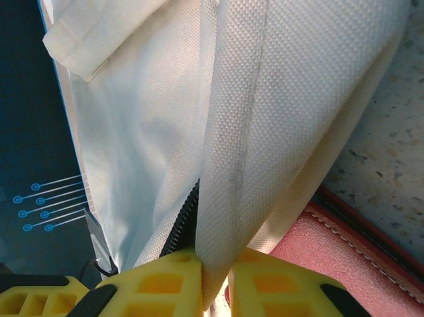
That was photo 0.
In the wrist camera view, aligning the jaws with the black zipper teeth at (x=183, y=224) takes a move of 1.1 centimetres left and 1.6 centimetres up.
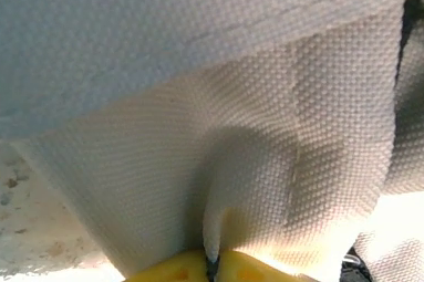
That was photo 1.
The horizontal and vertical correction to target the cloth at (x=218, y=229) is 0.1 centimetres right and 1.6 centimetres up.
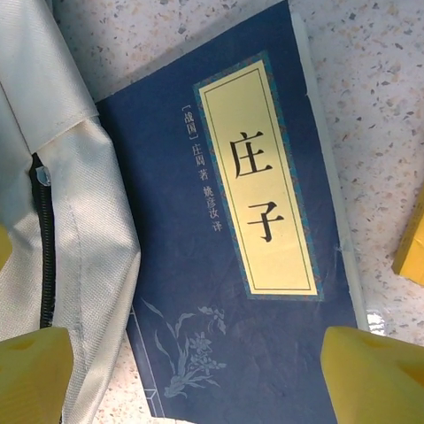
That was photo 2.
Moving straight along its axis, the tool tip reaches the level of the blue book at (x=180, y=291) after 7.5 centimetres.
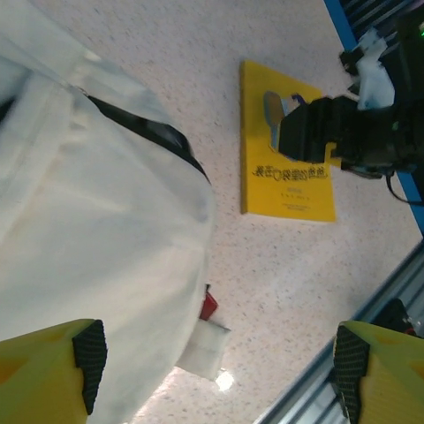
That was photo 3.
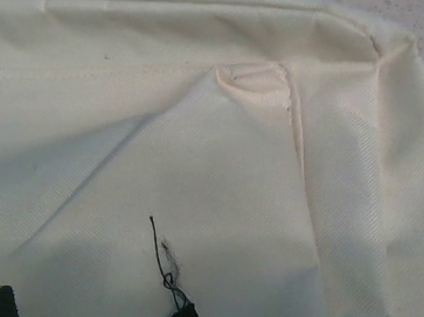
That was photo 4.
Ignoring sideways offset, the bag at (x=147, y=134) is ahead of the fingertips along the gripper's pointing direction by 10.4 centimetres.
